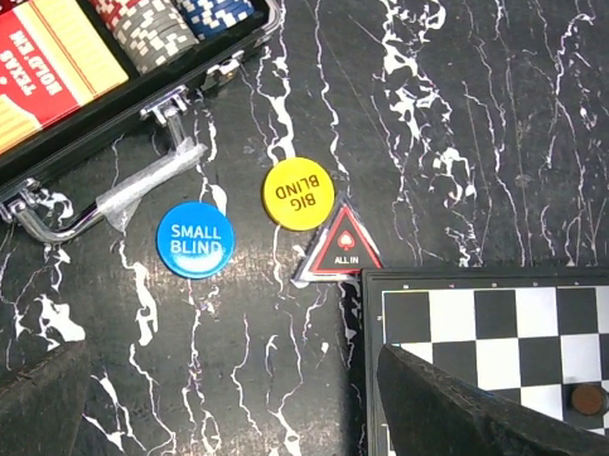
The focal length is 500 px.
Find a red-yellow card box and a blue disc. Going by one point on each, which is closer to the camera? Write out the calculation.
Red-yellow card box: at (37, 63), depth ≈ 27.9 cm
Blue disc: at (196, 234), depth ≈ 32.1 cm
Compare the depths: 27.9 < 32.1
Closer: red-yellow card box
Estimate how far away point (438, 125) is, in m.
0.37
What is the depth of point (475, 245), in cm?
37.3
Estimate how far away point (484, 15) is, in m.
0.39
